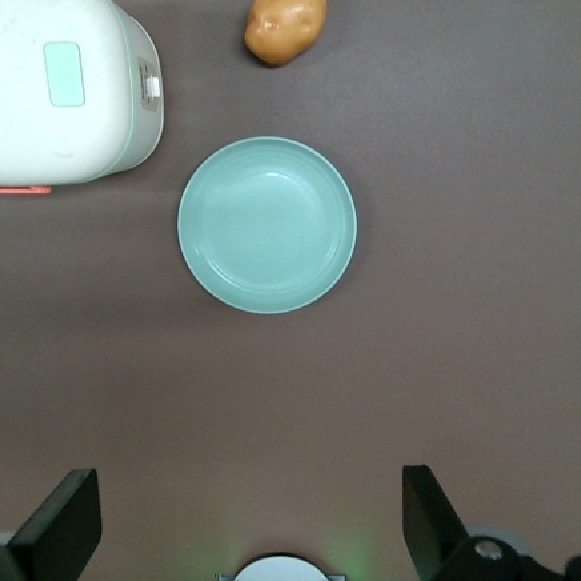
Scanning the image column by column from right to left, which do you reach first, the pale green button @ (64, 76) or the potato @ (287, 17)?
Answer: The potato.
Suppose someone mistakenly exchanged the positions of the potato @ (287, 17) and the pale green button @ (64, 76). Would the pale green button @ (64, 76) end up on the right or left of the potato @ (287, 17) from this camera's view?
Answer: Right.
